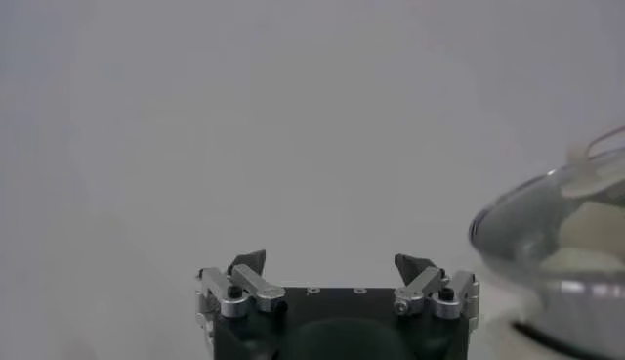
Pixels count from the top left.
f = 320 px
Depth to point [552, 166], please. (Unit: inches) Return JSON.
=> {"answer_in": 23.4}
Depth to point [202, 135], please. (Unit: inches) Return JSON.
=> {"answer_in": 22.8}
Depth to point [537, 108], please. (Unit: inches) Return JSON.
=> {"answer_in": 23.1}
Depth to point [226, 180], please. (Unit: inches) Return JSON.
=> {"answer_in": 22.9}
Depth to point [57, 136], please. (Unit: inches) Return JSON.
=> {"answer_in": 22.7}
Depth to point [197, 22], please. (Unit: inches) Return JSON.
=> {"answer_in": 22.6}
